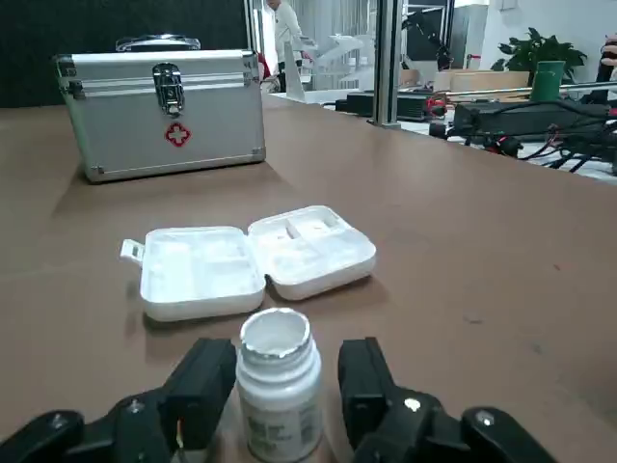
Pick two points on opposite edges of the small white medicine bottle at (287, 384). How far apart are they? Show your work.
Actual size ≈ 3.0 cm
Opposite edges: (238, 386), (320, 384)
Size in the image = √((320 - 238)² + (386 - 384)²) = 82 px
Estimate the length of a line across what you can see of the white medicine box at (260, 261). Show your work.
Actual size ≈ 15.3 cm
Opposite edges: (141, 279), (373, 245)
Size in the image = √((373 - 141)² + (279 - 245)²) = 234 px
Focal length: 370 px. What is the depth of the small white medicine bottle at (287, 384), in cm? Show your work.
Distance = focal length · actual size / size in the image = 370 · 3.0 / 82 = 13.5 cm
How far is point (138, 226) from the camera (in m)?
0.370
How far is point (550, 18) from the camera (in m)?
3.341
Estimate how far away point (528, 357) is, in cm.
19.4
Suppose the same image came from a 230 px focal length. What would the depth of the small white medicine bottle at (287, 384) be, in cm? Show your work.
Distance = focal length · actual size / size in the image = 230 · 3.0 / 82 = 8.4 cm
